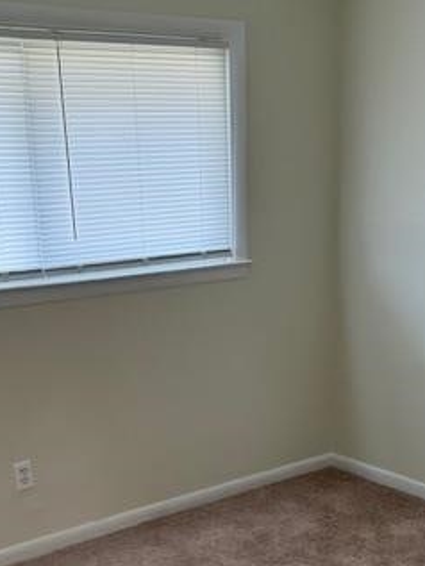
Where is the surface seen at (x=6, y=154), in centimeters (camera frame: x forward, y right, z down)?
(284, -77, -47)

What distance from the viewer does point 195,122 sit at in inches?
132

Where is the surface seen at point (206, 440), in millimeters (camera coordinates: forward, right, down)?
(3443, -28, 734)

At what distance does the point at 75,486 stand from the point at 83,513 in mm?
131

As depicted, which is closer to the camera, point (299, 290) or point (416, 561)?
point (416, 561)

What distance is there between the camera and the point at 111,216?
3.12 m

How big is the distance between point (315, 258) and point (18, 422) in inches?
66.1

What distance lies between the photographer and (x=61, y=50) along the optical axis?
2.96m

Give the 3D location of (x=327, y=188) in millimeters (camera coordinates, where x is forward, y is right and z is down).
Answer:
(3775, 551, -443)

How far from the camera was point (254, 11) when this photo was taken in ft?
11.3

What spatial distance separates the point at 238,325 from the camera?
351 cm

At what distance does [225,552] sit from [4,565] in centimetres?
90

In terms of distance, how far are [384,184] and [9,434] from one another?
2.01 meters

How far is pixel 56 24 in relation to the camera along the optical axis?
9.55 feet

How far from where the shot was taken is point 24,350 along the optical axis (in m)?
2.88

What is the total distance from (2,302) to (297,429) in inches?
66.9

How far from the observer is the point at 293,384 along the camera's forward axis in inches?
147

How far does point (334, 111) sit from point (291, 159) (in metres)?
0.34

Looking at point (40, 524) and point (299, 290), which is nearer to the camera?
point (40, 524)

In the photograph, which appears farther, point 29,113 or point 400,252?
point 400,252

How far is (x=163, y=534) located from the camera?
10.2 feet
